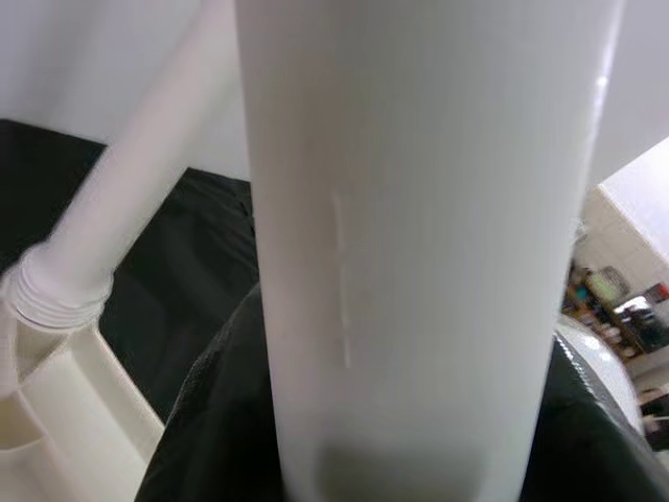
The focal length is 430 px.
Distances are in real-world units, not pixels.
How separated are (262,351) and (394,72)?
0.043 meters

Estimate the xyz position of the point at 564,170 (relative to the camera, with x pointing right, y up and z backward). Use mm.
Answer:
(27, 9, -51)

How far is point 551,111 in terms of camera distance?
4.7 cm

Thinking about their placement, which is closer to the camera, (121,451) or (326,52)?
(326,52)

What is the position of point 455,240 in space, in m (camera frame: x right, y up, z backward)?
(0.014, 0.001, -0.050)

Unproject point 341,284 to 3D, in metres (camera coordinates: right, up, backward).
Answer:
(0.000, -0.004, -0.053)

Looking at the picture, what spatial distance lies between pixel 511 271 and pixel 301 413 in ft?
0.108

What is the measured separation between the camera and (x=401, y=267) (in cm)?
5.1

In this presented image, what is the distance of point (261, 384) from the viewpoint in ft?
0.198

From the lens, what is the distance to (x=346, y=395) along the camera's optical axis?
54 millimetres

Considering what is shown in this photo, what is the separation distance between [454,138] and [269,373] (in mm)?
41

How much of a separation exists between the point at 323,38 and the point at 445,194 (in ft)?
0.070

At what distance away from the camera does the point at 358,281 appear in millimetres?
53

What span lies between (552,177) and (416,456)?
0.039 m

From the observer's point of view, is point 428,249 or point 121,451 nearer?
point 428,249

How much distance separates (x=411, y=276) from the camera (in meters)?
0.052

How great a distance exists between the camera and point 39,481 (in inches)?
9.23

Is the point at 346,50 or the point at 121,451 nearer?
the point at 346,50

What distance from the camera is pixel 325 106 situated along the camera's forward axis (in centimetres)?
4.7

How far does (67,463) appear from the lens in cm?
24.5
